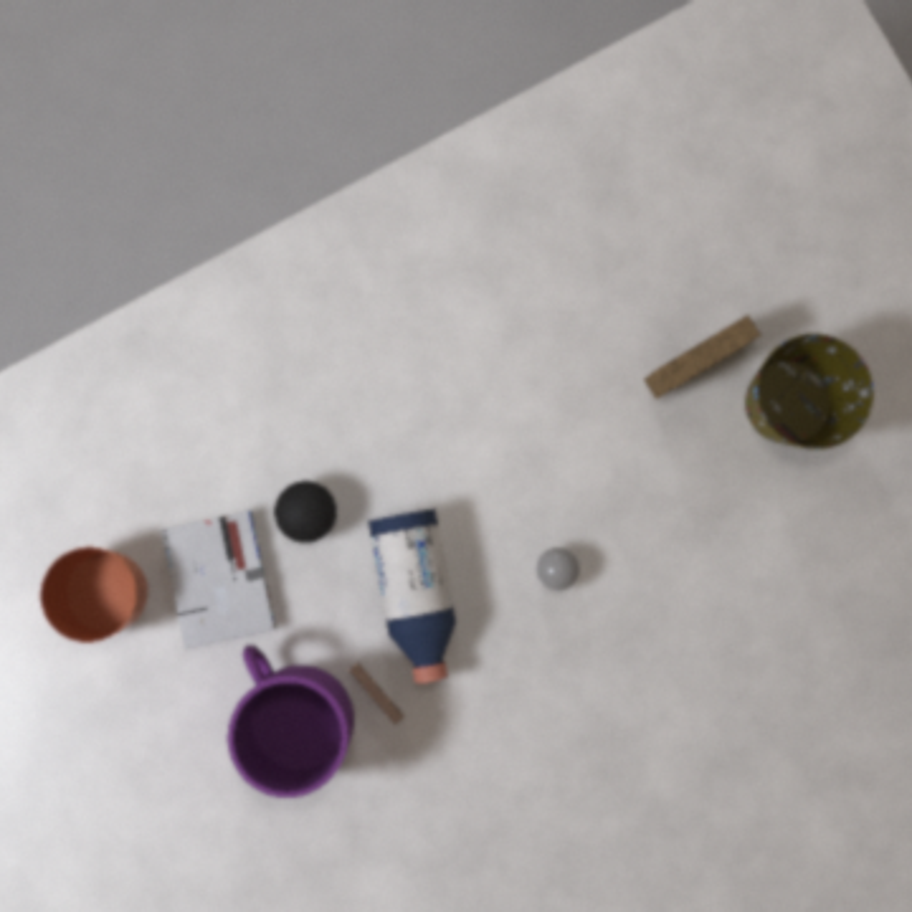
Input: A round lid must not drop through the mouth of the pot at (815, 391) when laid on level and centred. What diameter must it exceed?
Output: 9.8 cm
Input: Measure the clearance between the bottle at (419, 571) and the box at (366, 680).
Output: 3.1 cm
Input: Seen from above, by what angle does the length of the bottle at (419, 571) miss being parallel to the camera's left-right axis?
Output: 79 deg
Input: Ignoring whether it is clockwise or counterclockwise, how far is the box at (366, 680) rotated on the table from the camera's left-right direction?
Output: 49 deg
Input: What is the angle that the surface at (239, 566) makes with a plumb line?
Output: 90 deg
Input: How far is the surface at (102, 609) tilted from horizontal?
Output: 0 deg
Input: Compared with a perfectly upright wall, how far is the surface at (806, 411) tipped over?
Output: 90 deg
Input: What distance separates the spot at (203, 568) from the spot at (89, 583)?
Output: 10.8 cm
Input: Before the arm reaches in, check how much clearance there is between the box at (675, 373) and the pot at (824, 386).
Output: 1.8 cm
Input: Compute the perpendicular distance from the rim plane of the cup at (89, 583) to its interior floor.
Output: 6.4 cm
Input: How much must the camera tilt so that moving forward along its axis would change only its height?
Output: 5 deg
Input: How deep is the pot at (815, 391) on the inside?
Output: 8.0 cm
